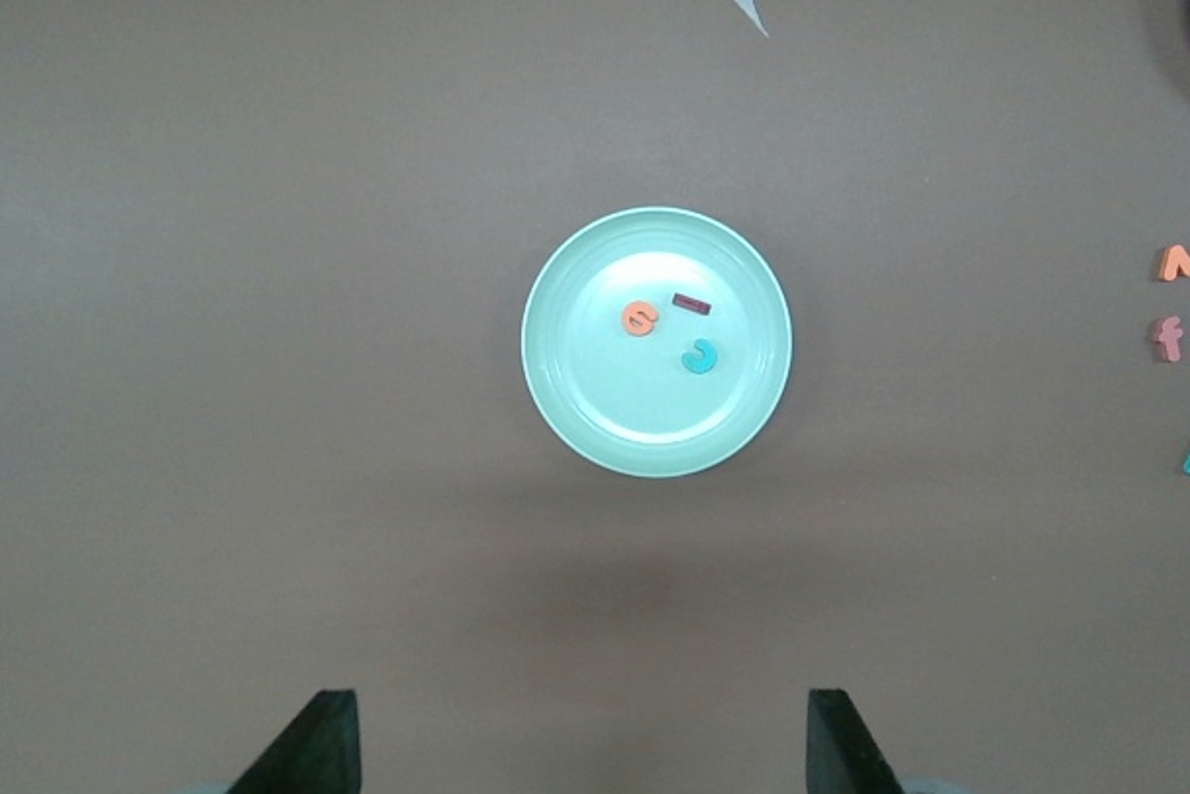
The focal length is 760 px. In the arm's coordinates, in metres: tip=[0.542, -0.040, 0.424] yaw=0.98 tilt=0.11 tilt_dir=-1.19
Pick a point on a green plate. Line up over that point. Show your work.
Green plate: pixel (655, 398)
Where the gripper would land: (655, 399)
Gap right in the image ~ 0.000 m
Gap up in the image ~ 0.000 m
Image right, in the arm's axes = (cos(yaw), sin(yaw)) = (cos(0.98), sin(0.98)) = (0.557, 0.830)
Image up, in the arm's axes = (-sin(yaw), cos(yaw)) = (-0.830, 0.557)
Move = gap right * image right + gap up * image up = 0.000 * (0.557, 0.830) + 0.000 * (-0.830, 0.557) = (0.000, 0.000) m
New position = tip + move = (0.542, -0.040) + (0.000, 0.000) = (0.542, -0.040) m
Distance to move = sqrt(0.000**2 + 0.000**2) = 0.000 m
Lined up already (within 0.02 m)? 0.000 < 0.02, so yes
